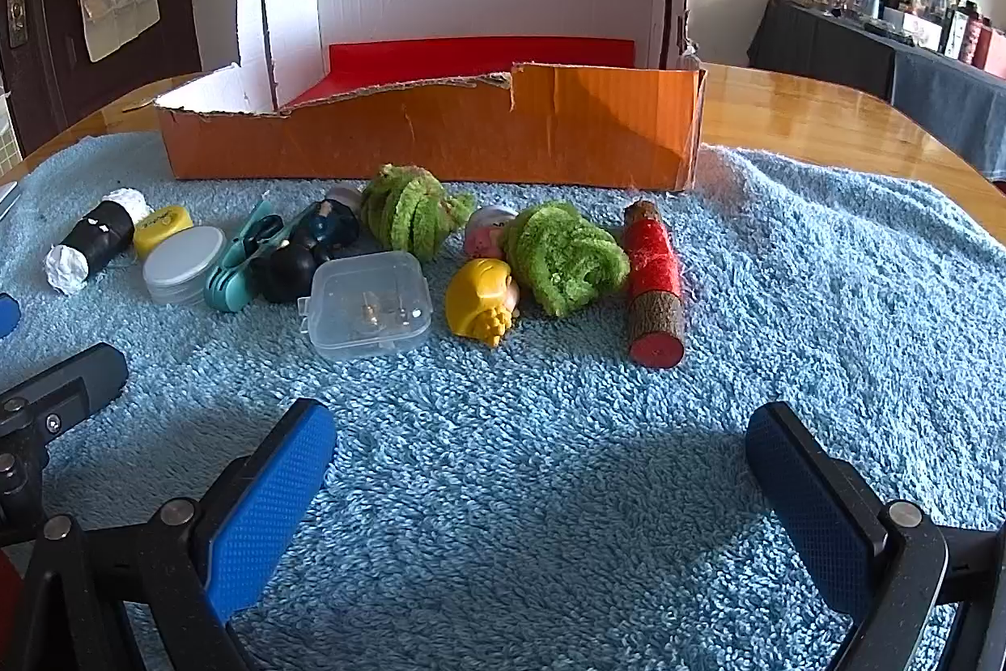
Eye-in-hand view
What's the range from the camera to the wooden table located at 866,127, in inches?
13.4in
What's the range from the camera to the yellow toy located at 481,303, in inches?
5.2in
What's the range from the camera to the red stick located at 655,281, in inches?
5.5in
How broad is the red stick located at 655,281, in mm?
16mm
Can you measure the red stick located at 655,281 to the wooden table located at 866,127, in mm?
335mm
